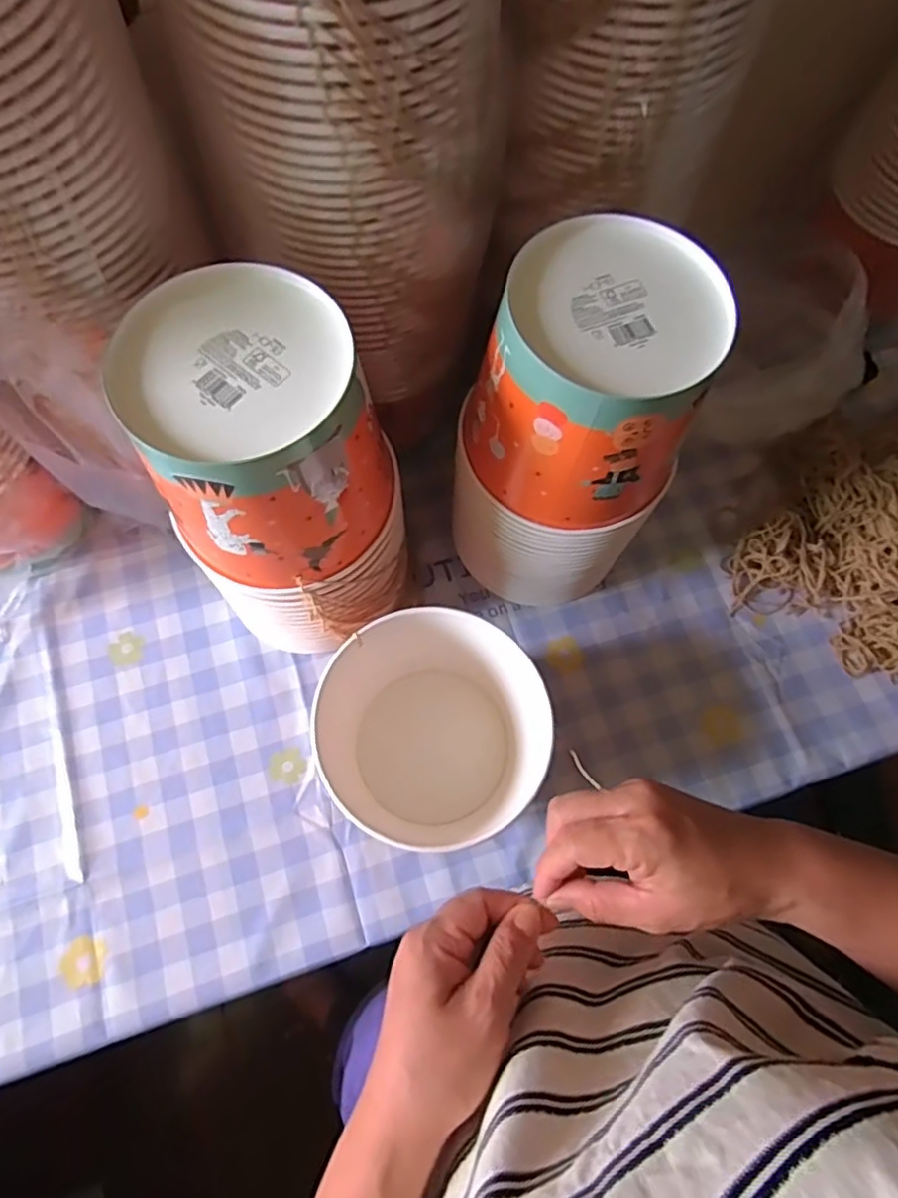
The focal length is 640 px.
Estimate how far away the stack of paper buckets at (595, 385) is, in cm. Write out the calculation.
Opposite edges: (661, 223), (490, 593)
True size: about 30.1 cm
Size in pixels = sqrt((661 - 490)^2 + (593 - 223)^2) = 408 px
Depth = focal length * true size / size in pixels = 640 * 30.1 / 408 = 47.2 cm
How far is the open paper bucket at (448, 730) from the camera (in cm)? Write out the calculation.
Opposite edges: (432, 606), (432, 854)
True size: about 19.2 cm
Size in pixels = 854 - 606 = 248 px
Depth = focal length * true size / size in pixels = 640 * 19.2 / 248 = 49.5 cm
